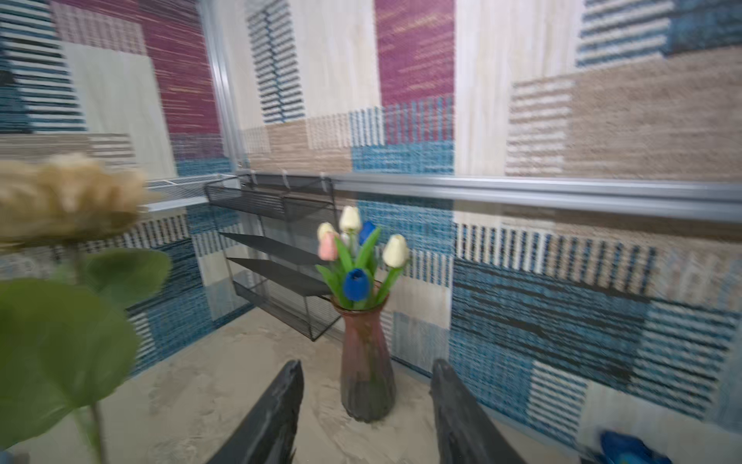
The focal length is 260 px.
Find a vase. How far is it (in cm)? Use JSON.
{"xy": [367, 376], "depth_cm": 44.7}
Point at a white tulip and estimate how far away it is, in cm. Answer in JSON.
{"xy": [395, 255], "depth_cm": 37.1}
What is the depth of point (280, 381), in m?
0.081
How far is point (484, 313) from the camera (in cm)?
46.2
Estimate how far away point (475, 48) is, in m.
0.356
